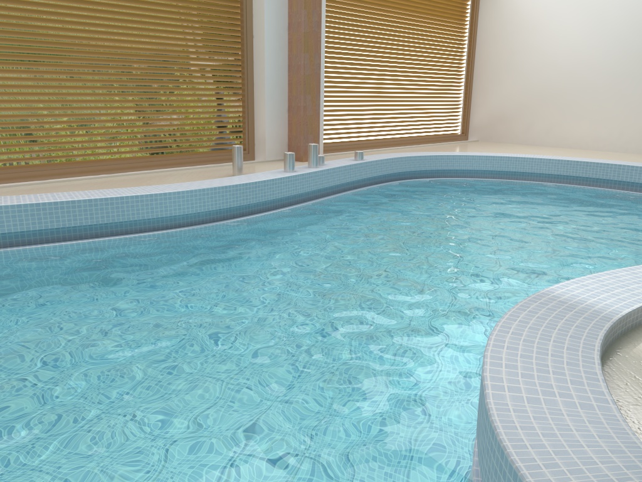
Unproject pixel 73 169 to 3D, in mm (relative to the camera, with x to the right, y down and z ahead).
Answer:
(-2522, -724, 5655)

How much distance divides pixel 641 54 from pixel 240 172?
6.79 m

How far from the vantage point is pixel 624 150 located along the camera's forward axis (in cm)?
904

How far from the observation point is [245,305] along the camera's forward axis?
3.08 m

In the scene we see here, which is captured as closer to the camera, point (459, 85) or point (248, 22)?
point (248, 22)

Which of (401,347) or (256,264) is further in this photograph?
(256,264)

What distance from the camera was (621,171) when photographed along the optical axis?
6.92 meters

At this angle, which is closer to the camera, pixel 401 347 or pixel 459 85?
pixel 401 347

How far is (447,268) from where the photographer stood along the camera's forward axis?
3790 millimetres

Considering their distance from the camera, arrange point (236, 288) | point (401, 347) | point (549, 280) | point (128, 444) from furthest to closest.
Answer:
point (549, 280)
point (236, 288)
point (401, 347)
point (128, 444)

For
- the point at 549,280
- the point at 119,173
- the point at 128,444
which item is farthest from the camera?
the point at 119,173

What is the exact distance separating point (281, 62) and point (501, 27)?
516 cm

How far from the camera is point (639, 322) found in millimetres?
2250

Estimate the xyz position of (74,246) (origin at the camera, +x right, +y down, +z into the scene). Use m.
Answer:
(-1.85, 0.04, 4.16)

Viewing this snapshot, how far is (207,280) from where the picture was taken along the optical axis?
3.47 meters

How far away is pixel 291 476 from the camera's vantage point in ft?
5.65

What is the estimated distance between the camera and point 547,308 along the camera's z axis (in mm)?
2197

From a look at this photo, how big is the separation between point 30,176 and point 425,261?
12.8 ft

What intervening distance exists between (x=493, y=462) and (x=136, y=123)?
15231 mm

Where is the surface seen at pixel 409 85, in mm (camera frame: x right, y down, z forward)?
(1541, -2726, 9727)

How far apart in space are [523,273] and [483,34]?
7979mm

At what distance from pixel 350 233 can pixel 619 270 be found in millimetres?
2331

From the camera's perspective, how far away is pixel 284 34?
696cm
